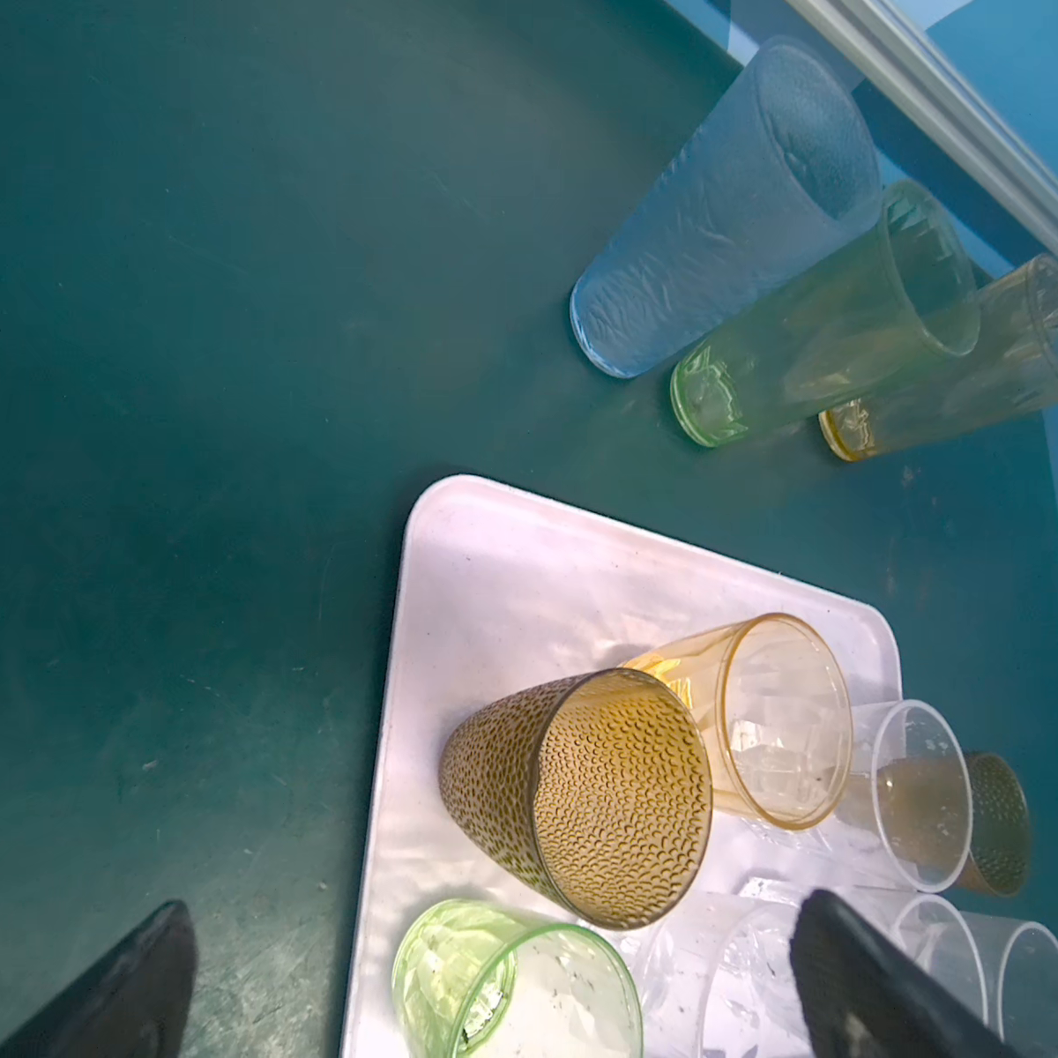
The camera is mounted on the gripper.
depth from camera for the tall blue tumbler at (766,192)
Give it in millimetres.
236 mm
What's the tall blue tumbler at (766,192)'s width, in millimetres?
74 mm
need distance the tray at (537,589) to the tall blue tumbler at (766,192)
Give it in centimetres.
18.5 cm
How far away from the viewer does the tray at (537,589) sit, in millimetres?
301 mm
